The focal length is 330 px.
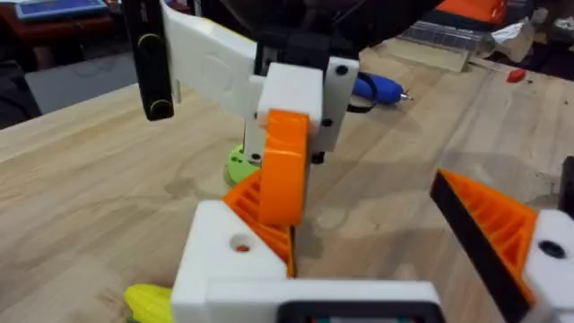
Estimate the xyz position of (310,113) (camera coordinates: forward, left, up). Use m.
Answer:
(0.153, -0.012, 0.024)

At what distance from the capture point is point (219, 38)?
238 millimetres

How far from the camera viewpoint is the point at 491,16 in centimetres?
68.3

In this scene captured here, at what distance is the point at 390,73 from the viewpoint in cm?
75.0

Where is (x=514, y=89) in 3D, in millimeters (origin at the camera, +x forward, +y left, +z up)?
(716, -505, 166)

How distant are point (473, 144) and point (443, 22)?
35.5 centimetres

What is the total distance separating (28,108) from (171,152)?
5.503 feet

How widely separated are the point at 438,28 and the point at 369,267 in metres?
0.638

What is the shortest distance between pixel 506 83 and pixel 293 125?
0.792 m

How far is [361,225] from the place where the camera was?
38.4 centimetres

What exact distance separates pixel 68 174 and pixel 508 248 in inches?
18.71

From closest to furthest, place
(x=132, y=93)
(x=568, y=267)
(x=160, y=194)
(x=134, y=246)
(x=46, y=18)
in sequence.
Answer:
(x=568, y=267)
(x=134, y=246)
(x=160, y=194)
(x=132, y=93)
(x=46, y=18)

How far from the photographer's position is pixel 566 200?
41.7 centimetres

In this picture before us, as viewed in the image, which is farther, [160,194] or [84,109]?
[84,109]

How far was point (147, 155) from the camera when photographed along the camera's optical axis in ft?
1.523

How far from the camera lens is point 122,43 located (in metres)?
1.461

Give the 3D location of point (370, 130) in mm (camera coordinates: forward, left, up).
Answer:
(551, -146, 58)

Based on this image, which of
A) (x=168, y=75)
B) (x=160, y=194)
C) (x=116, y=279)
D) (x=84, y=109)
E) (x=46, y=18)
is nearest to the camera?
(x=168, y=75)

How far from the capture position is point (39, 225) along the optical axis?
1.176ft

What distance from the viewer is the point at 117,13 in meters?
1.327

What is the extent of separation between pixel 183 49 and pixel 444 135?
0.455 meters

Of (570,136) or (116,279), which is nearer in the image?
(116,279)

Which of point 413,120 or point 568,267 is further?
point 413,120
